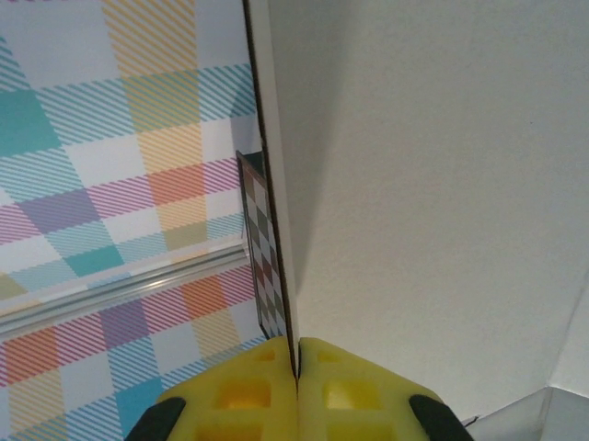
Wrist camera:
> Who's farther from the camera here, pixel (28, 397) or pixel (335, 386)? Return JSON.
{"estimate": "pixel (28, 397)"}
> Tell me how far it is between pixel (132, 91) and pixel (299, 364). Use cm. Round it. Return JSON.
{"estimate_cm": 44}
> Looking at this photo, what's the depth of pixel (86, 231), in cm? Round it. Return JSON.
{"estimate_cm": 61}
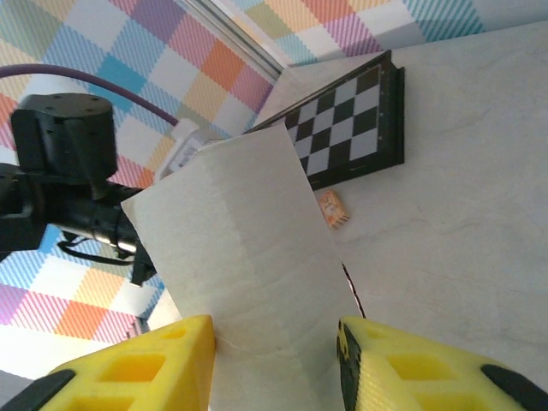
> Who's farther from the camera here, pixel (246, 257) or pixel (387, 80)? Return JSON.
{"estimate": "pixel (387, 80)"}
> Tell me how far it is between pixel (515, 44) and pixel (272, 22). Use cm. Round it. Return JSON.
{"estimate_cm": 46}
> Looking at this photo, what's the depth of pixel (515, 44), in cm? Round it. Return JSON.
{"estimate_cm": 40}
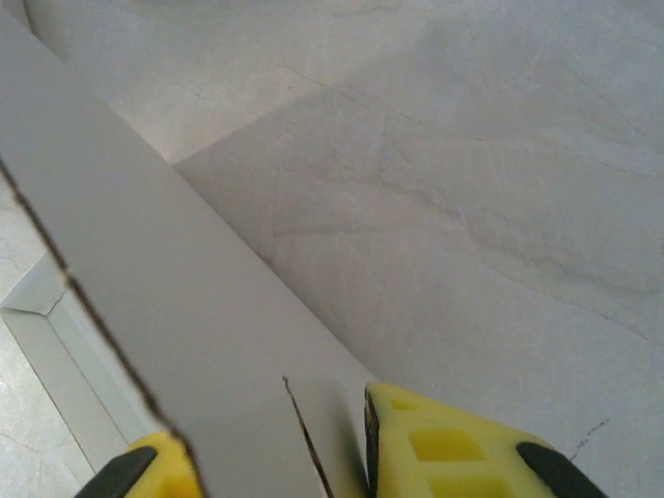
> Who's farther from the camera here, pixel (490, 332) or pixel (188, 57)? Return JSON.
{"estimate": "pixel (188, 57)"}
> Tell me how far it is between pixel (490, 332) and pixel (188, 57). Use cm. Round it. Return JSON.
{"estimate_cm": 26}
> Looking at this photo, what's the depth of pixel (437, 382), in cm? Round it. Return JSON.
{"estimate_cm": 21}
